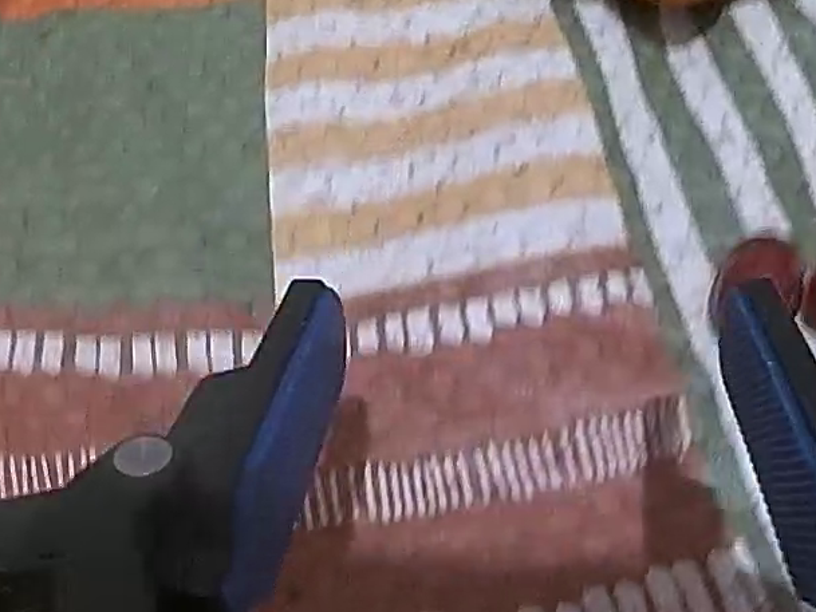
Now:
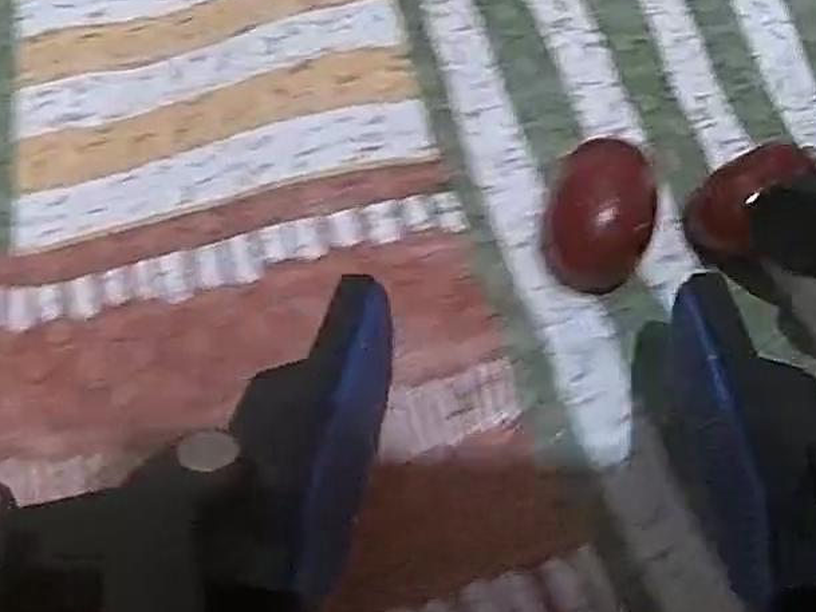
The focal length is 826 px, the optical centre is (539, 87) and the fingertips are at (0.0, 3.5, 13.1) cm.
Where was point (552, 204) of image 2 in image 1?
[719, 284]
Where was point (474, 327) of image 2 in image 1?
[660, 375]
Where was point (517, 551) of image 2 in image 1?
[688, 544]
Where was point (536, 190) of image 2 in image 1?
[707, 272]
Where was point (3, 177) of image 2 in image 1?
[261, 246]
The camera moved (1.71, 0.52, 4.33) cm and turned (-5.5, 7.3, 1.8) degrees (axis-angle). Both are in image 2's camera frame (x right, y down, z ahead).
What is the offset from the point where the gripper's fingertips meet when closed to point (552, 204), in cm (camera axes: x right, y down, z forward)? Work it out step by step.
Same point in image 1: (719, 284)
Lens distortion: too large to triangulate
Depth by eye ≈ 14.6 cm
Right of the camera = (x - centre x) × depth / focal length = (552 - 539) × 14.6 / 826 = 0.2 cm
Down from the camera = (y - centre y) × depth / focal length = (204 - 87) × 14.6 / 826 = 2.1 cm
From the fingertips = (right, down, depth) - fingertips = (0.2, 2.1, 14.6) - (0.0, 3.5, 13.1) = (0.2, -1.4, 1.5) cm
Between the fingers? no
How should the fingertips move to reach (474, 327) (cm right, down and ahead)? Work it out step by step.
Same point in image 1: (660, 375)
Lens distortion: too large to triangulate
Depth by eye ≈ 13.9 cm
Right of the camera ≈ -1.1 cm
Down from the camera ≈ 4.2 cm
From the fingertips = (right, down, depth) - fingertips = (-1.1, 4.2, 13.9) - (0.0, 3.5, 13.1) = (-1.1, 0.7, 0.8) cm
Between the fingers? maybe
